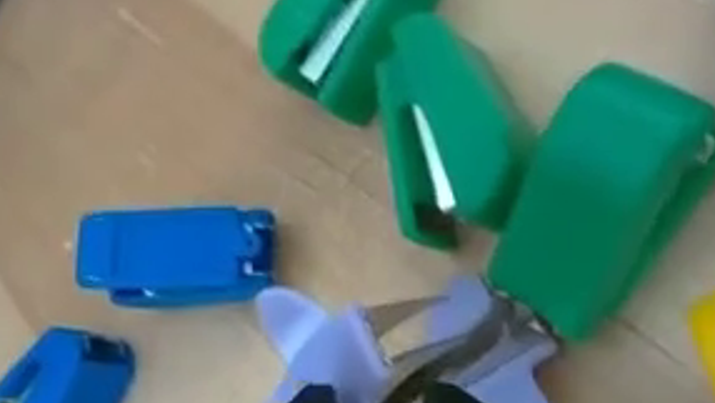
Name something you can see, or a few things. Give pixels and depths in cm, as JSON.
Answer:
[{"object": "pale lilac staple remover", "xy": [373, 364], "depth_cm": 11.1}]

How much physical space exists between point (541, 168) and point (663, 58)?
0.112 feet

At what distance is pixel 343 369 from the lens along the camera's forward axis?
10.9 cm

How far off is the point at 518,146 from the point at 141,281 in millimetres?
77

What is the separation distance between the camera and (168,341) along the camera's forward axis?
18.1 cm

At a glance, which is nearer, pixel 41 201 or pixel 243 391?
pixel 243 391

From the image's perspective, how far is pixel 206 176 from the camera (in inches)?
7.36

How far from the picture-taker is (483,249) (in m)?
0.145

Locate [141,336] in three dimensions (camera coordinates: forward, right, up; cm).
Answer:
(18.6, -5.1, -3.2)

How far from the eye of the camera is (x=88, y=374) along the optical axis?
17.4cm

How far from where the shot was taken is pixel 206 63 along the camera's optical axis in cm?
19.6

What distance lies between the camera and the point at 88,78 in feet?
0.721

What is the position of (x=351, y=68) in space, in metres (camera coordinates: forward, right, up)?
(0.155, -0.002, 0.024)

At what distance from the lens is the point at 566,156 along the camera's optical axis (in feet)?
0.388

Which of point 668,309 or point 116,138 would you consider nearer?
point 668,309

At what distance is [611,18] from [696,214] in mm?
38

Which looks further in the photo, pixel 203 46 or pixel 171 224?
pixel 203 46

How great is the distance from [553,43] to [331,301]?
0.063 metres
